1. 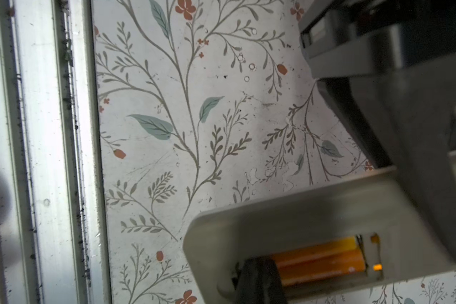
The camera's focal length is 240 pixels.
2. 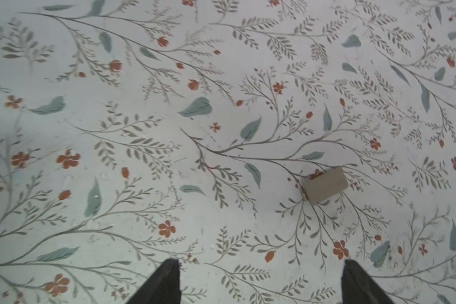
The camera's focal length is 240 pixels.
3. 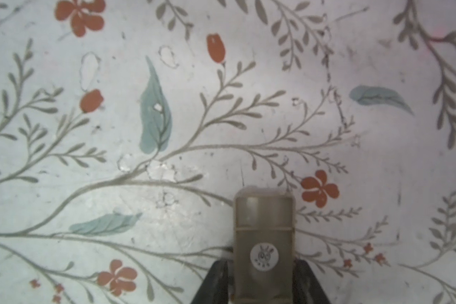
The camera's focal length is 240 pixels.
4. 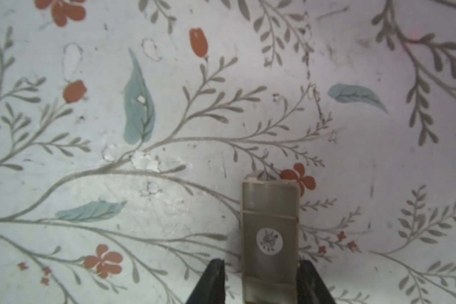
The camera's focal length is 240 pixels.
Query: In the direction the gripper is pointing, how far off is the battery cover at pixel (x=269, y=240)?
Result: Something like 0.2 inches.
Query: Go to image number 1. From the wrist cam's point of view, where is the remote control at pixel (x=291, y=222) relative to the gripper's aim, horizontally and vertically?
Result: Correction is 0.5 inches to the right and 0.9 inches up.
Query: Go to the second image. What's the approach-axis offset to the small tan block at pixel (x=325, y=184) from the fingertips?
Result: I'd say 5.9 inches.
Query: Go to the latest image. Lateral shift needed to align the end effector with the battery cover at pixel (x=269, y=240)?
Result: About 0.2 inches to the right.
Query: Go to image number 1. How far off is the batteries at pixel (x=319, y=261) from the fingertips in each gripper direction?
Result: Roughly 0.9 inches to the right, 0.2 inches up and 0.0 inches forward.
